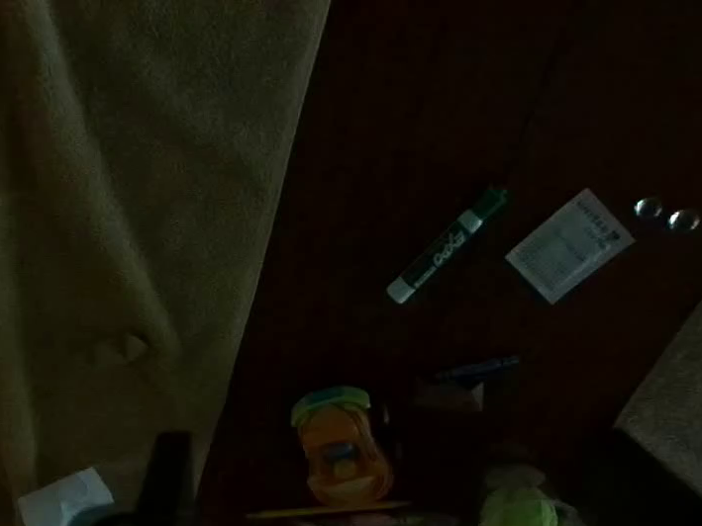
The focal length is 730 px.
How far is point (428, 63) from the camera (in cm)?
52.6
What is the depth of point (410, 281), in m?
0.599
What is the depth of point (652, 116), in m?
0.532
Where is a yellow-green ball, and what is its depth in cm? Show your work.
Location: (520, 515)
Edge pixels: (480, 523), (557, 523)
Size in pixels = 557 - 480 = 77 px
Actual size ~ 6.2 cm
Depth = focal length * actual size / size in pixels = 730 * 6.2 / 77 = 58.8 cm
